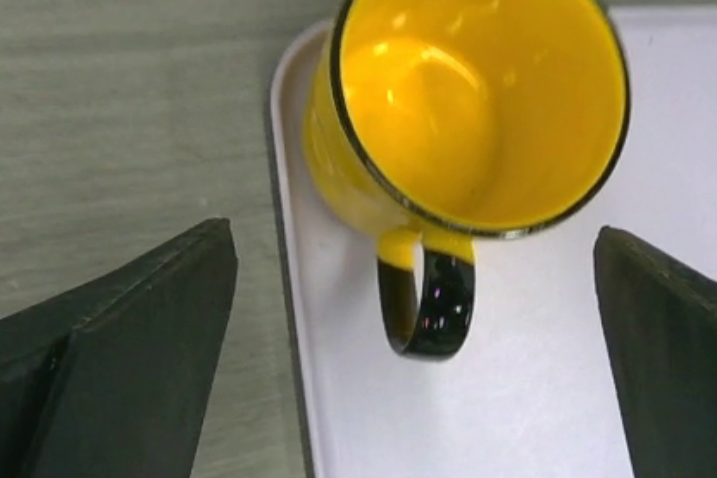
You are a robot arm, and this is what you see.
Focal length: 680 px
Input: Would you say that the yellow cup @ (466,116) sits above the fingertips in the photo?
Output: Yes
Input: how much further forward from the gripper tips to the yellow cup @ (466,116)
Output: 0.093 meters
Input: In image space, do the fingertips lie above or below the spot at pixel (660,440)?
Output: Above
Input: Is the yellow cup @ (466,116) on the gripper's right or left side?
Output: Right
